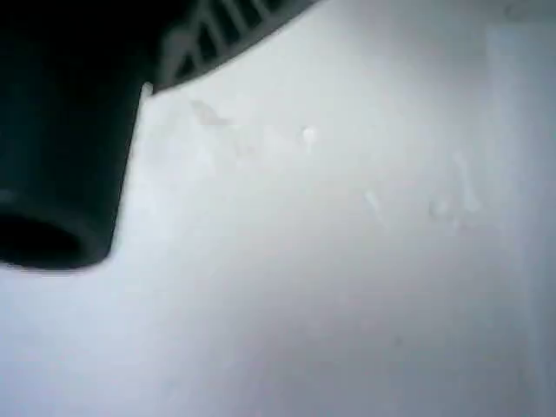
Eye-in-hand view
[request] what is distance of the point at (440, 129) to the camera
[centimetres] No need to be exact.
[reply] 11 centimetres
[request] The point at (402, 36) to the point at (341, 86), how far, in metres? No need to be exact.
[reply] 0.02 metres
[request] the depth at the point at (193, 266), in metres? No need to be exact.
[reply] 0.11 metres
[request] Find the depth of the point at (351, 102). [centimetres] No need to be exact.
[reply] 10 centimetres
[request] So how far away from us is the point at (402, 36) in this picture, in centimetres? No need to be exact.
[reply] 10 centimetres
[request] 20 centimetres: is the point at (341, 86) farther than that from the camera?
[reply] no
